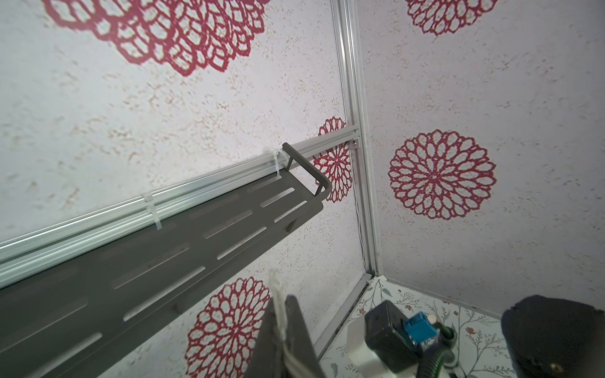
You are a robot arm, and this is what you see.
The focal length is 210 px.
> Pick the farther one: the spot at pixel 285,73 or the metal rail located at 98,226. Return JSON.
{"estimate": "spot at pixel 285,73"}
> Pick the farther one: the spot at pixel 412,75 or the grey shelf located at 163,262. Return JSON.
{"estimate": "spot at pixel 412,75"}
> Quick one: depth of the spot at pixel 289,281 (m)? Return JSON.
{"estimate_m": 0.428}
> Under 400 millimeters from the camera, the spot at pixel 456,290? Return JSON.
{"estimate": false}
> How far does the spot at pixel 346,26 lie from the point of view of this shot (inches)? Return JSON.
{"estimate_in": 18.4}
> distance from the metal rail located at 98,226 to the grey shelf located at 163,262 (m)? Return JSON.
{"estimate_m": 0.067}
